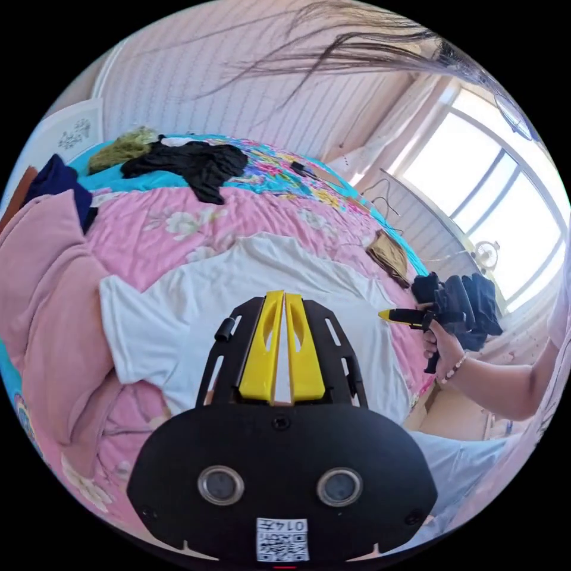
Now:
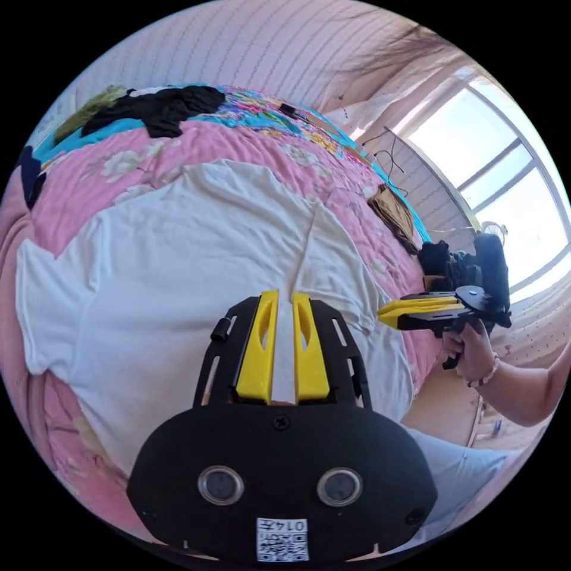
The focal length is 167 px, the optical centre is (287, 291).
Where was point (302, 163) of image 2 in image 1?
[315, 227]
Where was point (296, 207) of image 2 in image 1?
[314, 266]
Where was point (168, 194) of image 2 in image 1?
[229, 258]
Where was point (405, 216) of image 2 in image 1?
[399, 256]
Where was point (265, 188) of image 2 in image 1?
[292, 253]
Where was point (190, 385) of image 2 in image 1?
hidden
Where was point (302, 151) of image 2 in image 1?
[314, 215]
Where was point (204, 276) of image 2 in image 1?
hidden
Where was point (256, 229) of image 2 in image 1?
[290, 285]
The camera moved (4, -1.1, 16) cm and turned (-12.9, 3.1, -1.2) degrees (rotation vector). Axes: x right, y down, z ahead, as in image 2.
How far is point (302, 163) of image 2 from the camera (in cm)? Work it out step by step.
Same point in image 1: (315, 227)
Lens distortion: too large to triangulate
Depth ≈ 43.4 cm
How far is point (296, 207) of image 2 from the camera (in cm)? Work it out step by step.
Same point in image 1: (314, 266)
Lens distortion: too large to triangulate
Depth ≈ 34.9 cm
